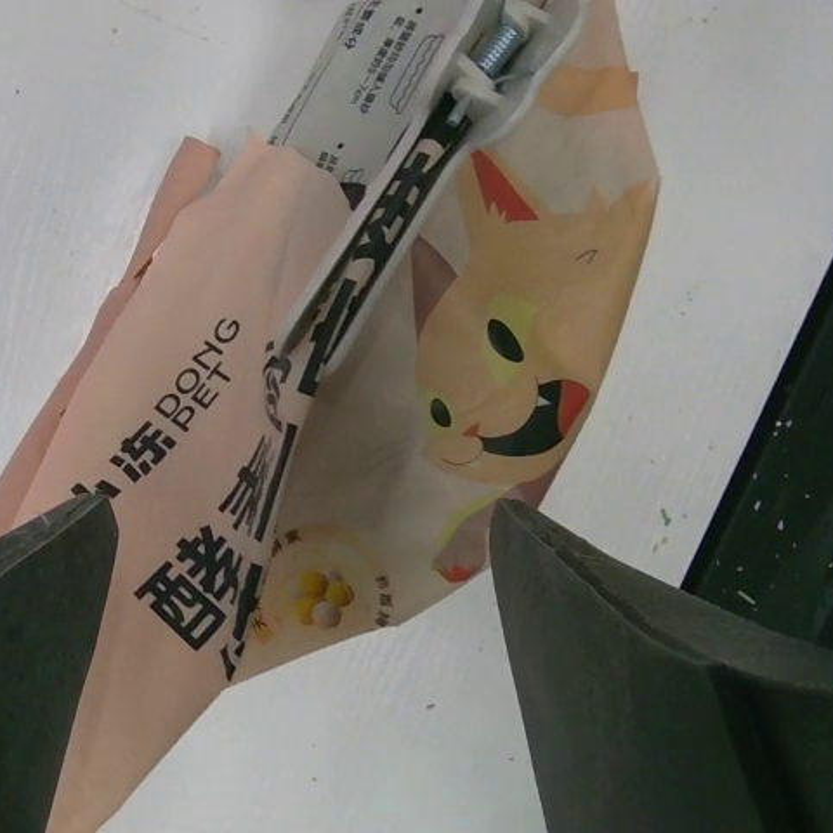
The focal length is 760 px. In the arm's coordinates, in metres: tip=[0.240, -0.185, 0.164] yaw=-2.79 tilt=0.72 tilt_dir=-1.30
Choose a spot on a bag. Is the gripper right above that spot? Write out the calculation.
Bag: at (335, 438)
Going straight down, the gripper lands at: (300, 463)
Error right in the image: about 0.009 m
Error up in the image: about 0.006 m
Image right, in the arm's axes = (cos(yaw), sin(yaw)) = (cos(-2.79), sin(-2.79)) = (-0.939, -0.344)
Image up, in the arm's axes = (-sin(yaw), cos(yaw)) = (0.344, -0.939)
Move = error right * image right + error up * image up = 0.009 * (-0.939, -0.344) + 0.006 * (0.344, -0.939) = (-0.006, -0.009) m
Goal = tip + move = (0.240, -0.185) + (-0.006, -0.009) = (0.234, -0.194) m
Length of the move = sqrt((-0.006)^2 + (-0.009)^2) = 0.011 m
Lined up (within 0.02 m)? 0.011 < 0.02, so yes
